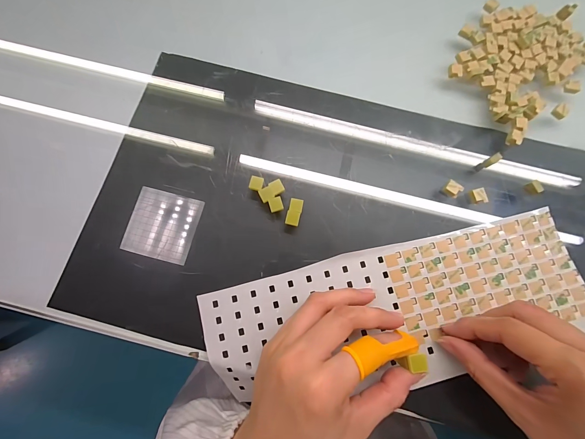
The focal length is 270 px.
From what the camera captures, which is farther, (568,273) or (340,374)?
(568,273)

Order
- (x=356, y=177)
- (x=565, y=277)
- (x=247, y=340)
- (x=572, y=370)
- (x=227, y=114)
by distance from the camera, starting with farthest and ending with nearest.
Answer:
(x=356, y=177)
(x=227, y=114)
(x=565, y=277)
(x=247, y=340)
(x=572, y=370)

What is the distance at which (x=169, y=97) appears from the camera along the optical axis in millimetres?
902

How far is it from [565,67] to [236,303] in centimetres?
35.7

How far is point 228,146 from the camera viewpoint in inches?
40.96

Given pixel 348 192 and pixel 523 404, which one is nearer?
pixel 523 404

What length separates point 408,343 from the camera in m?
0.18

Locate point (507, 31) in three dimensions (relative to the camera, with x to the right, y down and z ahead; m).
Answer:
(0.201, -0.176, 0.260)

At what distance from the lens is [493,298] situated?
0.21m

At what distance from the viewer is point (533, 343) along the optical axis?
0.514 feet

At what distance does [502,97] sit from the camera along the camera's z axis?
24.6cm

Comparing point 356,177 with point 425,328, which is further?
point 356,177

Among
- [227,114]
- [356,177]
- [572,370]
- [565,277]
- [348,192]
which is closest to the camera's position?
[572,370]

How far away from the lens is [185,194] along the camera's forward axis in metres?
2.62

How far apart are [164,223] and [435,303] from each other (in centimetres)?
270.8

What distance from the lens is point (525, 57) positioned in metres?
0.26

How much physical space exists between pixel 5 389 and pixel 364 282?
160.1 cm

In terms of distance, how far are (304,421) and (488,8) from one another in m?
0.38

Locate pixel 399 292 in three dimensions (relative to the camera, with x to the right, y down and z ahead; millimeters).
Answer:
(81, 56, 213)

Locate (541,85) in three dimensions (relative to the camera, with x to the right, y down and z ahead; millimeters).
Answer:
(228, -123, 256)

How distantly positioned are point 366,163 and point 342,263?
3.077ft

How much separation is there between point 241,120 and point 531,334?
100.1 centimetres

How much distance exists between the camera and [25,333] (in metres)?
1.01
